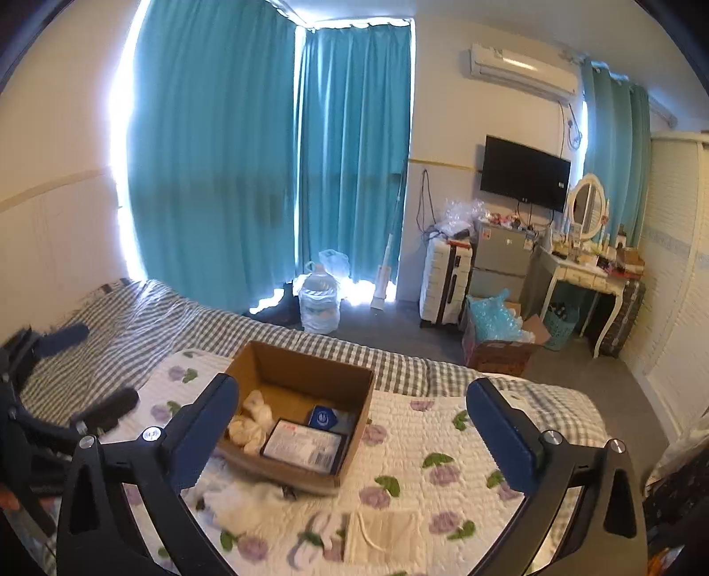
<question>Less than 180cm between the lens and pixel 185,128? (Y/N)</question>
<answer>Y</answer>
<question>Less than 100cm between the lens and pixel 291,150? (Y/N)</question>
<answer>N</answer>
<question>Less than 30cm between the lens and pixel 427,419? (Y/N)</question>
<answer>N</answer>
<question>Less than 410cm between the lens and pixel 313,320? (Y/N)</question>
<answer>Y</answer>
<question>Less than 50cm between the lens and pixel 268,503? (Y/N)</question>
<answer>Y</answer>
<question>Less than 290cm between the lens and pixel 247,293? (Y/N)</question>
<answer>Y</answer>
